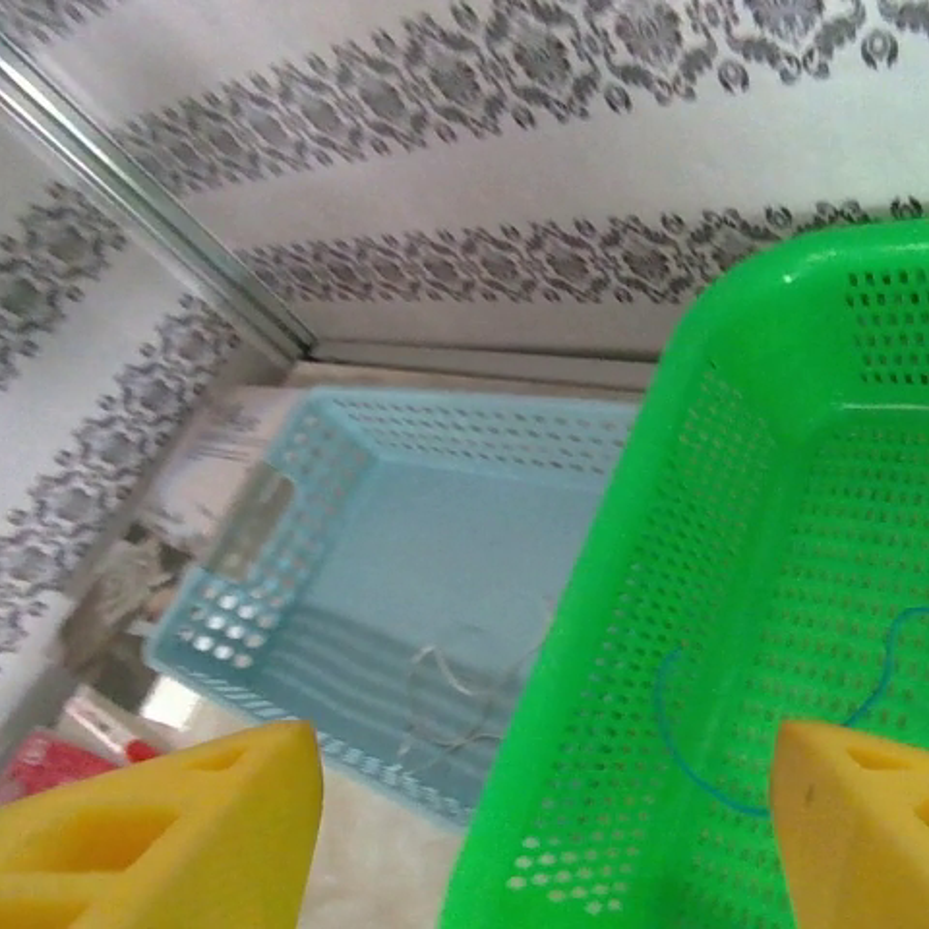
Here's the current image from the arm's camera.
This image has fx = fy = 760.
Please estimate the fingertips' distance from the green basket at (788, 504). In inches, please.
approx 12.6 inches

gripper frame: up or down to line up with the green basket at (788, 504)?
down

